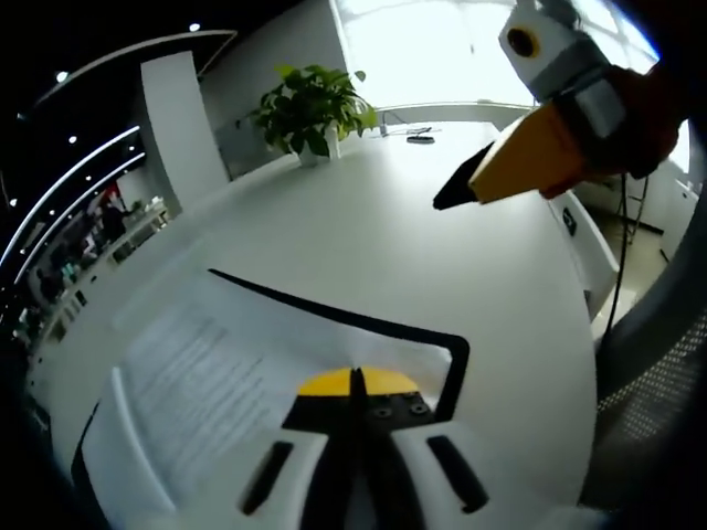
farther from lens, the potted plant at pixel <309, 109> or the spot at <253, 300>: the potted plant at pixel <309, 109>
viewer distance to the spot at <380, 134>: 41.4 inches
d(the spot at <380, 134>, the potted plant at pixel <309, 109>): 26.0 inches
lens-to-spot at <326, 75> distance: 20.4 inches
sensor-to-spot at <521, 321> distance: 4.8 inches
camera range to the spot at <547, 210>: 8.6 inches
the spot at <426, 372> or the spot at <206, 119> farther away: the spot at <206, 119>
distance the spot at <253, 300> to the spot at <326, 75>: 26.7 inches
